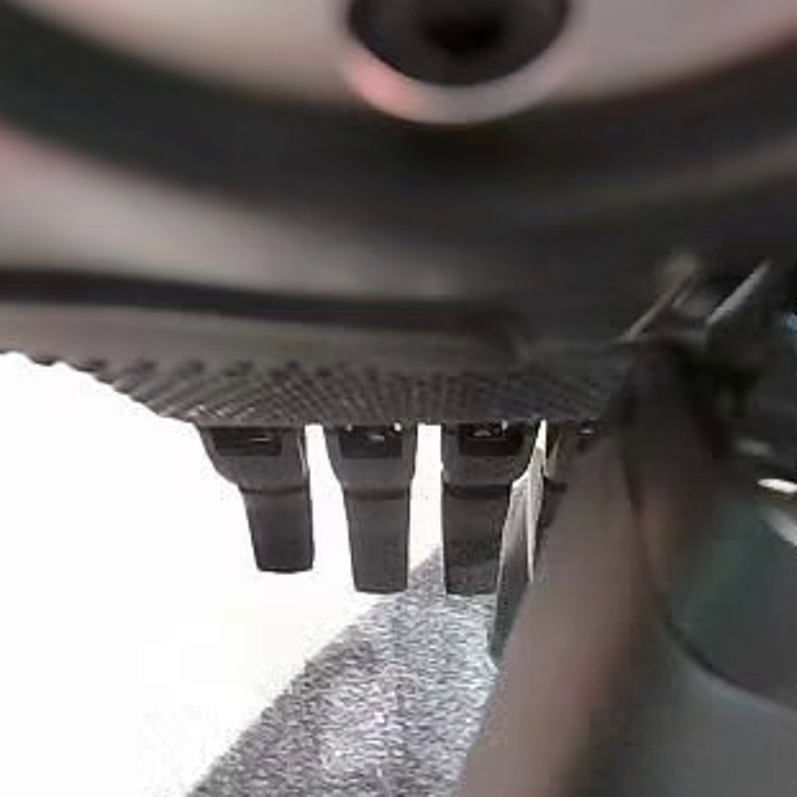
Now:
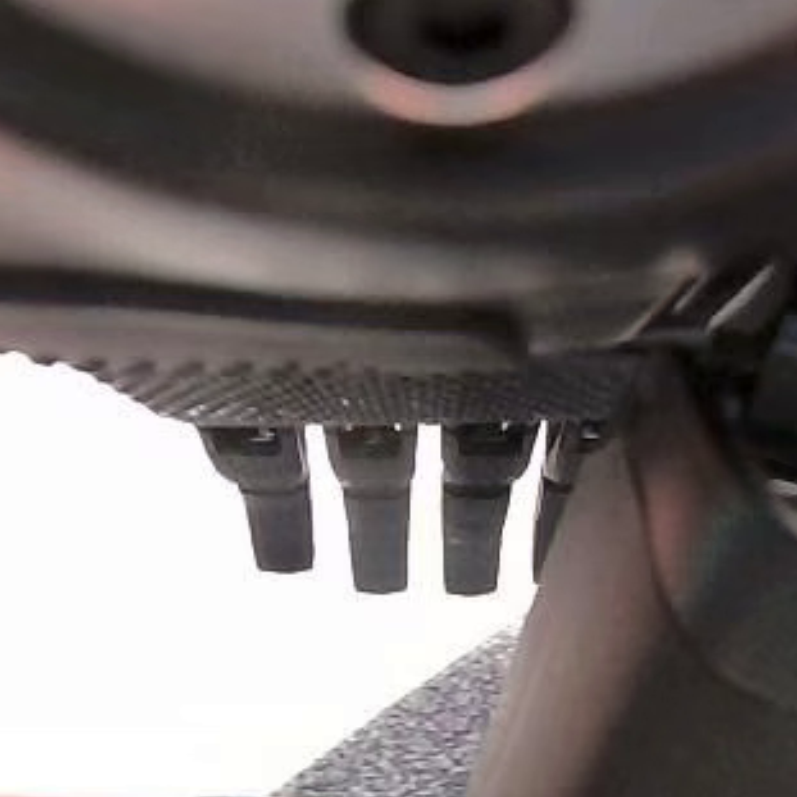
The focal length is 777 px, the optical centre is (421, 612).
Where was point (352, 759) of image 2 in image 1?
out of view
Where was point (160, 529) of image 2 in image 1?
out of view
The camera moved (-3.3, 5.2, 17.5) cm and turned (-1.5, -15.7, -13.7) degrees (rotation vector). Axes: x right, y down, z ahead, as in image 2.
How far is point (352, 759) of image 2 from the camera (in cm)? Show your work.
Match in image 1: out of view, so can't triangulate
Depth ≈ 44.0 cm
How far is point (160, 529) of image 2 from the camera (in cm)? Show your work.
Match in image 1: out of view, so can't triangulate
Depth ≈ 48.6 cm
